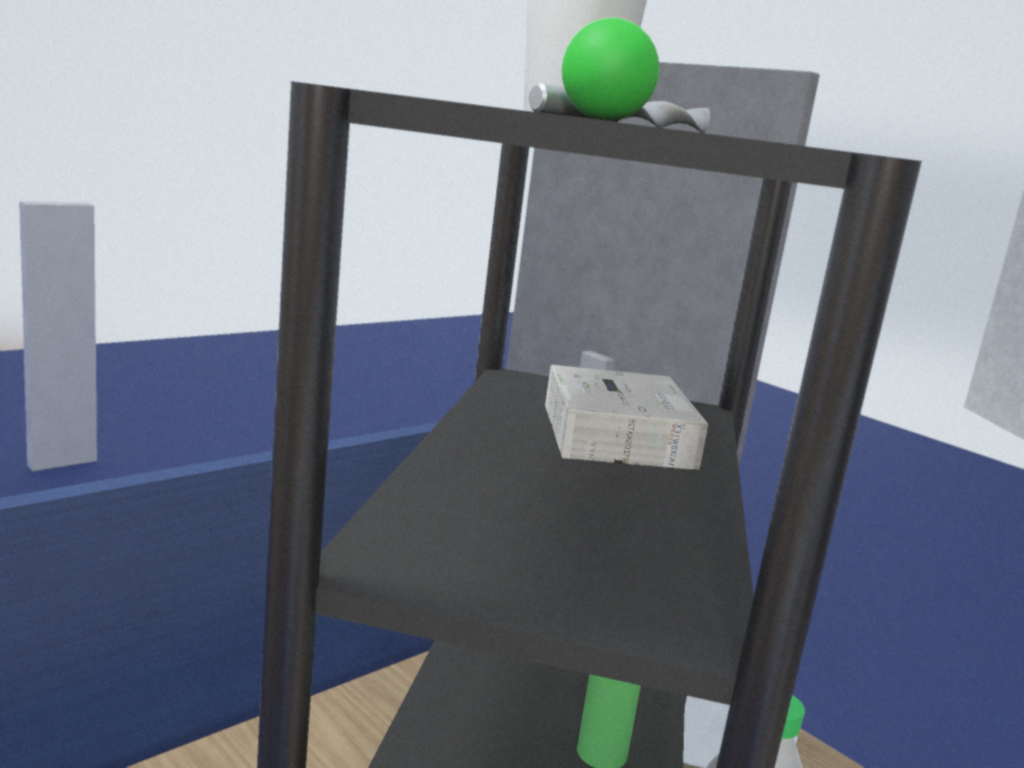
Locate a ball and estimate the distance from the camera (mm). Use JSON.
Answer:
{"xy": [610, 69], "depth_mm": 355}

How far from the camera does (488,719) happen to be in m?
0.523

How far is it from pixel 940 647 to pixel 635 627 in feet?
9.335

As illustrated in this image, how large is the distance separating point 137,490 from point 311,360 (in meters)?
0.529

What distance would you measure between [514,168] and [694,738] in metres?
0.526

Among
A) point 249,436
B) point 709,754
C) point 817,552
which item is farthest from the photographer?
point 249,436

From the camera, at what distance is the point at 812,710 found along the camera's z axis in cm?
238.0

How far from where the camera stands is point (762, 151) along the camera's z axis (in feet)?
0.829

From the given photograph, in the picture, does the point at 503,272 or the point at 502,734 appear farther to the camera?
the point at 503,272

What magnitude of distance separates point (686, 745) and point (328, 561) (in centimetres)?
56.3

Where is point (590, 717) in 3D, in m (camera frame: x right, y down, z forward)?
(0.042, 0.179, 0.491)

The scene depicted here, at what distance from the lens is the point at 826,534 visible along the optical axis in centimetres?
27.1

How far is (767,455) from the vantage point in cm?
427.8

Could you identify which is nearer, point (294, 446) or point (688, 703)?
point (294, 446)

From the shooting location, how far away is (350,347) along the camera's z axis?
5.194 meters

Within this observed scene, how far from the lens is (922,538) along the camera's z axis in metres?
3.557

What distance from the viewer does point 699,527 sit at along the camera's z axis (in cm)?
40.6

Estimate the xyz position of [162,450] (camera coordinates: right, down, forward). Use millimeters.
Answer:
(-1328, 253, 3480)
